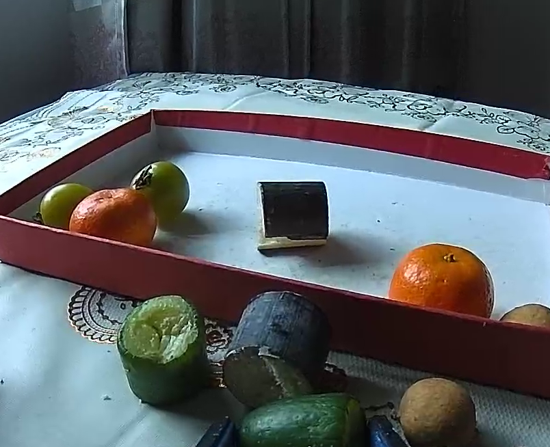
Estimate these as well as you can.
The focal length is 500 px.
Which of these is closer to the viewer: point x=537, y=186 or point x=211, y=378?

point x=211, y=378

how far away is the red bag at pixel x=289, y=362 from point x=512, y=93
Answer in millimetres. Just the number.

Not found

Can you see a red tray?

Yes

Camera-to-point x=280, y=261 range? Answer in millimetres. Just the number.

258

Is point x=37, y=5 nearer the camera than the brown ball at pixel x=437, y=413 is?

No

